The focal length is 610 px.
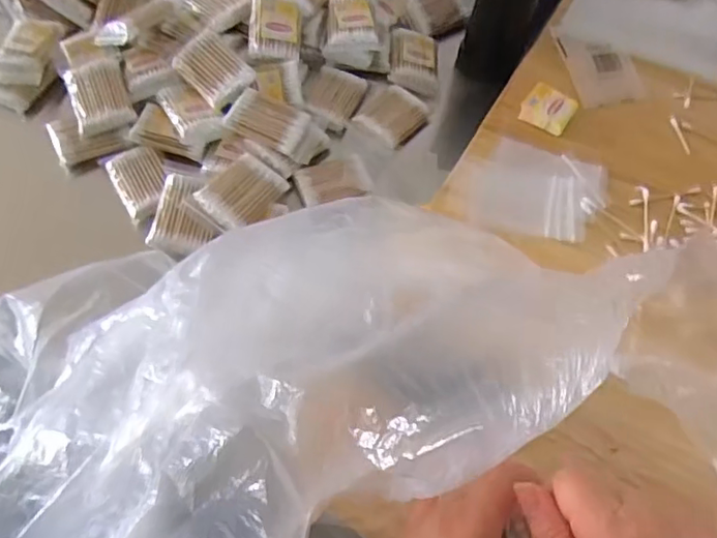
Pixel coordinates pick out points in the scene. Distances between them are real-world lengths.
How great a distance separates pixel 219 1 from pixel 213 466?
0.623 meters

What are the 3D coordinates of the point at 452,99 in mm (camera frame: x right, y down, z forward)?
(115, -207, 752)

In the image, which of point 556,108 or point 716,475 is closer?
point 716,475

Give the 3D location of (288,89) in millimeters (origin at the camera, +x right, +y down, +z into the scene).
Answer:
(-75, -190, 645)

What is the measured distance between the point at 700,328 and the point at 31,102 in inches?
26.96

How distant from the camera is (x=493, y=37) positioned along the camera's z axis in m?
0.667

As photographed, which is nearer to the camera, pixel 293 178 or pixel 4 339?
pixel 4 339

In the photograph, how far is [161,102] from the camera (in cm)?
64.1

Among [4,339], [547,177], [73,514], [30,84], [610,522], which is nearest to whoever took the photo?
[73,514]

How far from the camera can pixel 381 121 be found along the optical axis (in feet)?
2.206

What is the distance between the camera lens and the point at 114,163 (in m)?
0.616

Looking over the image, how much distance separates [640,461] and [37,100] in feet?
2.275

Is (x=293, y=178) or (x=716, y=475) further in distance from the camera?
(x=293, y=178)

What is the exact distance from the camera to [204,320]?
0.258 m

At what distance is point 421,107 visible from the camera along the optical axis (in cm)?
68.0

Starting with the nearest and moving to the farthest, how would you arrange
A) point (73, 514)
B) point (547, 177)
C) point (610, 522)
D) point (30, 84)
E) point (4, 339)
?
point (73, 514) < point (610, 522) < point (4, 339) < point (547, 177) < point (30, 84)

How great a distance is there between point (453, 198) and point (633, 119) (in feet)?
0.725

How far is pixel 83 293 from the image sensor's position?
0.412m

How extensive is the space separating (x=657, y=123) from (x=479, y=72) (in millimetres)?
194

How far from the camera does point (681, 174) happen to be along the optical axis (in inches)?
23.64

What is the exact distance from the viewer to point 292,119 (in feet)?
2.054

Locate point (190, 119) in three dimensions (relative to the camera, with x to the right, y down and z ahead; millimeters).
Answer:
(-174, -155, 631)

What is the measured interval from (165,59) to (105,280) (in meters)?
0.339
